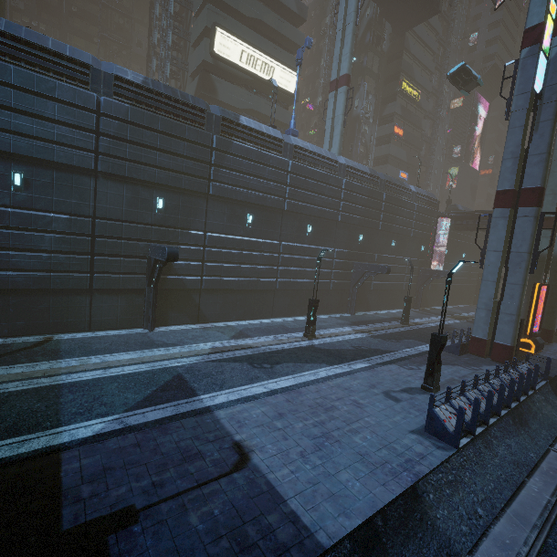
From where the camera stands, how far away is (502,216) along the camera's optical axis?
57.6ft

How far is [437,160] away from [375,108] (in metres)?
21.1

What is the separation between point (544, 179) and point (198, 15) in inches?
1367

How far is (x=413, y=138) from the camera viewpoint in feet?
154

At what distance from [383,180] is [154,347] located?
84.0 ft

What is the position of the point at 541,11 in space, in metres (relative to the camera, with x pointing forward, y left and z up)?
(16.36, -14.52, 14.75)

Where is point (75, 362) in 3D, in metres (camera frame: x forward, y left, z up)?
(11.63, 8.19, -3.40)

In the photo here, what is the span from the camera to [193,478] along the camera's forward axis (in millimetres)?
6592

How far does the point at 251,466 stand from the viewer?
718 centimetres

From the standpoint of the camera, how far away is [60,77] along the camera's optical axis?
13493 mm

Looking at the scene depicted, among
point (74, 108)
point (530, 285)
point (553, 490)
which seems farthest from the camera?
point (530, 285)

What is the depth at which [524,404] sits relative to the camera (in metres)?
12.7

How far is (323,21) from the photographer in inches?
1850

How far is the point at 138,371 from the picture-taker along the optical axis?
37.8ft

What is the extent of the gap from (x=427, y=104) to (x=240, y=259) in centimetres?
4723

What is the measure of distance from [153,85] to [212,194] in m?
6.44

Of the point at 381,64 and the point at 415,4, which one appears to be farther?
the point at 381,64

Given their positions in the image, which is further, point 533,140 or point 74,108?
point 533,140

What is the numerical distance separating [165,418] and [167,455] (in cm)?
159

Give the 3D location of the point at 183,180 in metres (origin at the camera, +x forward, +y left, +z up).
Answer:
(17.06, 5.56, 5.77)

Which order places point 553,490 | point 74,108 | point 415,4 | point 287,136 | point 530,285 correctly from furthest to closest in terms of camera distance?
1. point 415,4
2. point 530,285
3. point 287,136
4. point 74,108
5. point 553,490

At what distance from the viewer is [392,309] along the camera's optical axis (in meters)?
32.8

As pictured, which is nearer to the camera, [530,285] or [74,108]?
[74,108]
